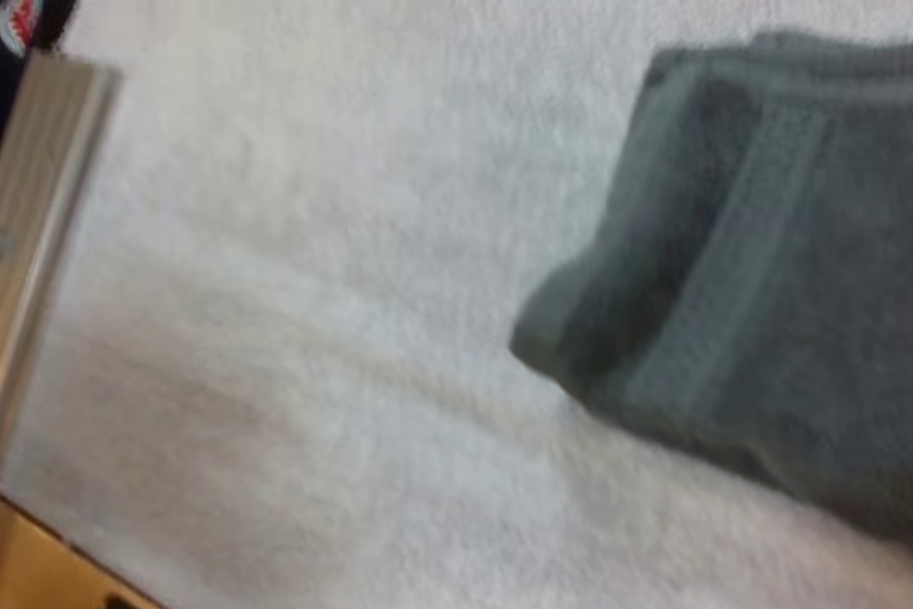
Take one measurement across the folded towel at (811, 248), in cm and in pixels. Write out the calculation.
Real size ~ 16.6 cm
Endpoints: (719, 465), (898, 45)
Size in pixels = sqrt((898 - 719)**2 + (465 - 45)**2) = 457 px
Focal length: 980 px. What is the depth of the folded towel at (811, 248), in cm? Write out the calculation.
Distance = focal length * real size / size in pixels = 980 * 16.6 / 457 = 35.6 cm
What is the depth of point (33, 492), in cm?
63.3
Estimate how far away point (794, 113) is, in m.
0.365
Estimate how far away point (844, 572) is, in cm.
35.8
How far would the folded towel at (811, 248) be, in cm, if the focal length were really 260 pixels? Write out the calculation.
Distance = focal length * real size / size in pixels = 260 * 16.6 / 457 = 9.4 cm
